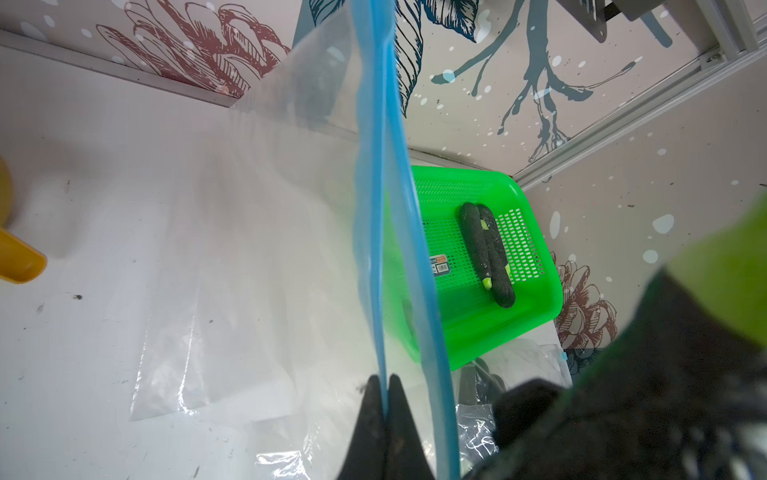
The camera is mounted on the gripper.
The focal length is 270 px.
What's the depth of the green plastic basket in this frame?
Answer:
It's 17.5 inches away.
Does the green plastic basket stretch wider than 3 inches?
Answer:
yes
